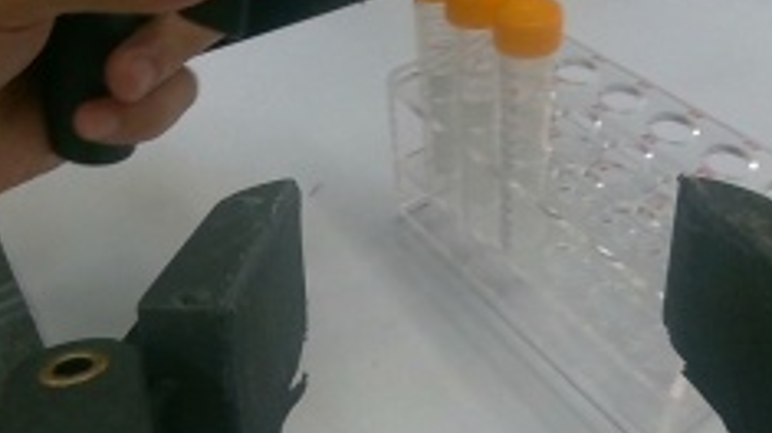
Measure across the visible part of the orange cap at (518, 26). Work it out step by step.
True size ≈ 1.9 cm
Endpoints: (494, 26), (560, 26)
Size in the image = 560 - 494 = 66 px
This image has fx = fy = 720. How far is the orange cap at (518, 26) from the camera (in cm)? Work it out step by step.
Distance from the camera = focal length * true size / size in the image = 720 * 1.9 / 66 = 20.7 cm
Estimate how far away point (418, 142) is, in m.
0.35
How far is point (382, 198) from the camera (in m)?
0.33
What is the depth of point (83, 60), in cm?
19.9
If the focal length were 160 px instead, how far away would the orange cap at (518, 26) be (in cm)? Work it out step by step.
Distance from the camera = focal length * true size / size in the image = 160 * 1.9 / 66 = 4.6 cm
